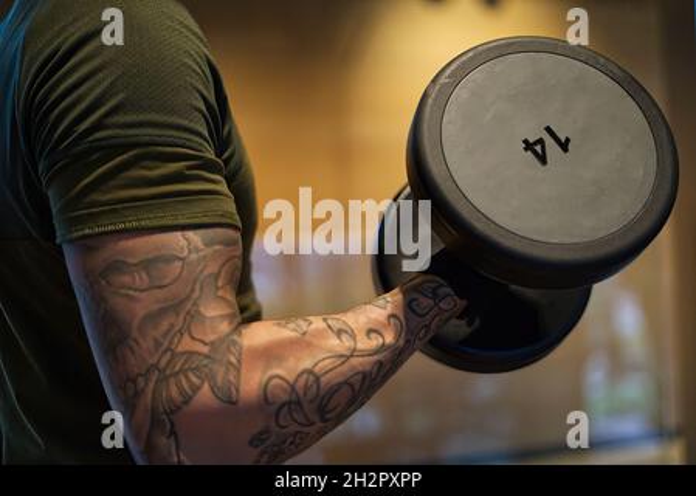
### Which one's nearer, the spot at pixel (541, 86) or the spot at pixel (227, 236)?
The spot at pixel (227, 236).

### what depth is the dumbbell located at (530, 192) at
602 mm.

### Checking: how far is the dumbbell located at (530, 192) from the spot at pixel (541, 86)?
76 mm.

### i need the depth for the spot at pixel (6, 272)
627 mm.

